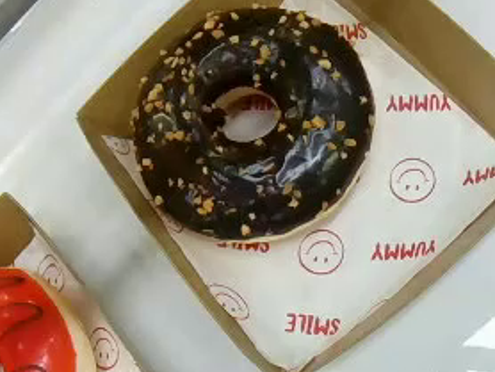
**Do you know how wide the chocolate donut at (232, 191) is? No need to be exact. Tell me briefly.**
Somewhere near 9 centimetres.

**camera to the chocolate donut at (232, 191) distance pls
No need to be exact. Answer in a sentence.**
The camera is 23 centimetres from the chocolate donut at (232, 191).

